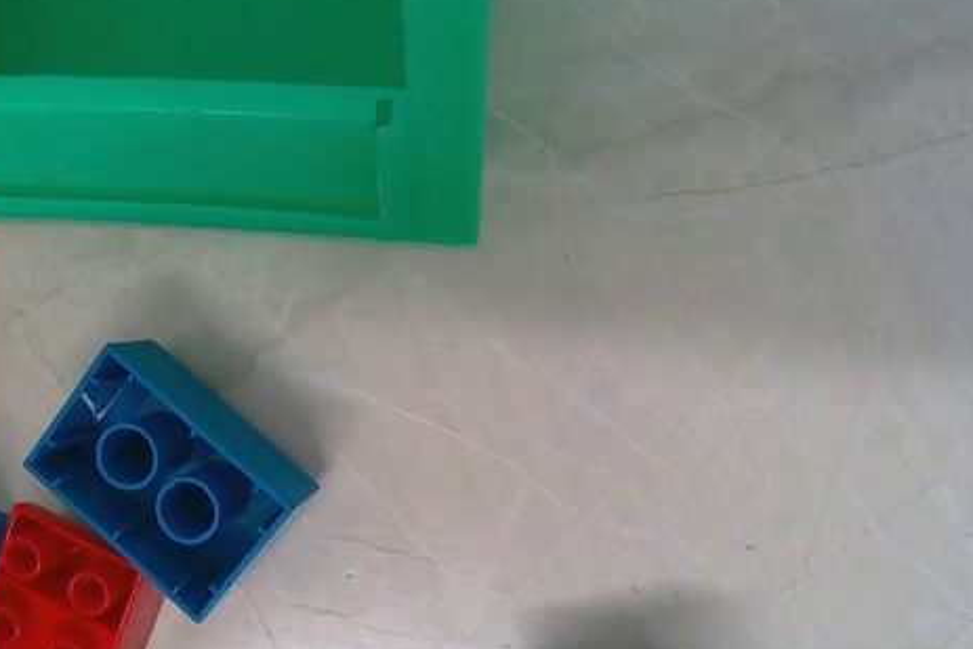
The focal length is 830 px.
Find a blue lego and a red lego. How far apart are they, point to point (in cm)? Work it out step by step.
Blue lego: at (146, 452), depth ≈ 16.8 cm
Red lego: at (70, 612), depth ≈ 17.0 cm
Difference in the image plane ≈ 3.7 cm
Depth difference = 17.0 - 16.8 = 0.2 cm
Total distance = √(difference in the image plane² + depth difference²) = √(3.7² + 0.2²) = 3.7 cm
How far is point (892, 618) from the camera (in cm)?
15.5
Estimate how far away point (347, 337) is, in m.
0.17
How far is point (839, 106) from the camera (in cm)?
14.5
